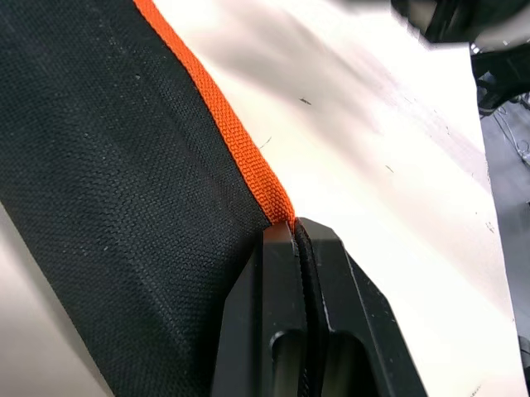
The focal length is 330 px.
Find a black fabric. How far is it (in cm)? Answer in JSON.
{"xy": [107, 165], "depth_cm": 7.8}
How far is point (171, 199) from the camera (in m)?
0.084
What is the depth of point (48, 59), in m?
0.082
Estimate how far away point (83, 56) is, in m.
0.087
